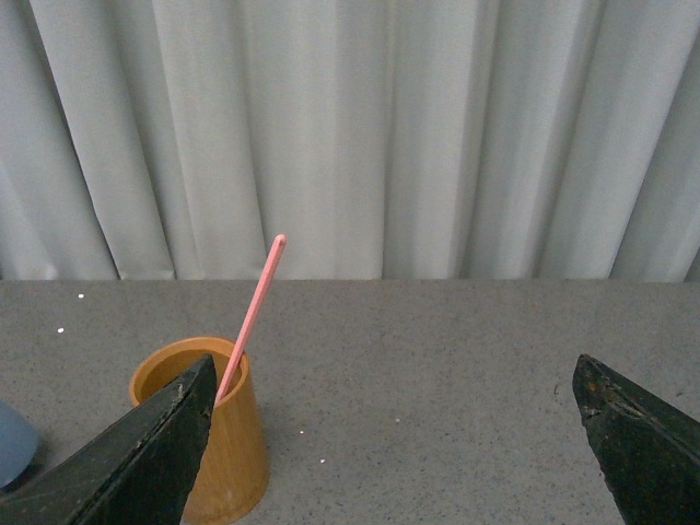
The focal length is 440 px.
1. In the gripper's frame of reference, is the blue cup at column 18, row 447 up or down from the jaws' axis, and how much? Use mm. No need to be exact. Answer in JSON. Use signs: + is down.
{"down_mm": 227}
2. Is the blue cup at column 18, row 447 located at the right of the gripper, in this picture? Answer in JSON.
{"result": false}
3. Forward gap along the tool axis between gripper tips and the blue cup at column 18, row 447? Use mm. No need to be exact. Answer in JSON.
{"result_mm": 149}
